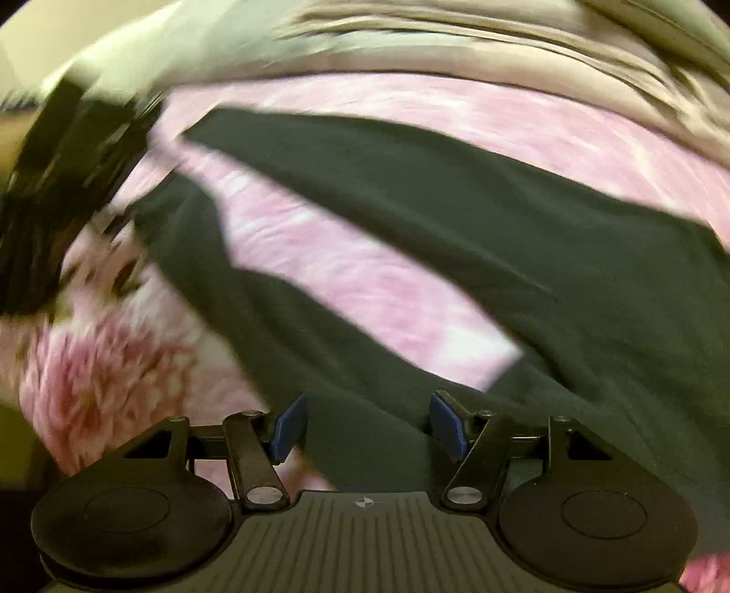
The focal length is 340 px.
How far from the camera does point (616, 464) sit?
0.192 ft

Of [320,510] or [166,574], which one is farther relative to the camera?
[320,510]

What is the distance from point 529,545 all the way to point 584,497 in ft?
0.061

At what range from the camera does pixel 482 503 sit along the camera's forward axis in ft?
0.184

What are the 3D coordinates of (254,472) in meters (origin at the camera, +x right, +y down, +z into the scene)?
(-0.023, 0.033, 0.067)

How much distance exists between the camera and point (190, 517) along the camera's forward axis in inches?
1.93

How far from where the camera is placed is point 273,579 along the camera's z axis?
0.039 m

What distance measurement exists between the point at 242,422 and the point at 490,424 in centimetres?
7.0

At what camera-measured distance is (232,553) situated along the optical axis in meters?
0.043

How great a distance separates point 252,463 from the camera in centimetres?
7.1

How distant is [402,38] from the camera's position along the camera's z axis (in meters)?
0.417

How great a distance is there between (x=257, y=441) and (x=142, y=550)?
0.147 feet

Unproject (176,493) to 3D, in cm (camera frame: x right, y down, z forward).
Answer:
(-3.6, 3.4, 5.5)

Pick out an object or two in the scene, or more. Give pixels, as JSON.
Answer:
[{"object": "blanket", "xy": [356, 269]}]

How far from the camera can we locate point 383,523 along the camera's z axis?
0.053m
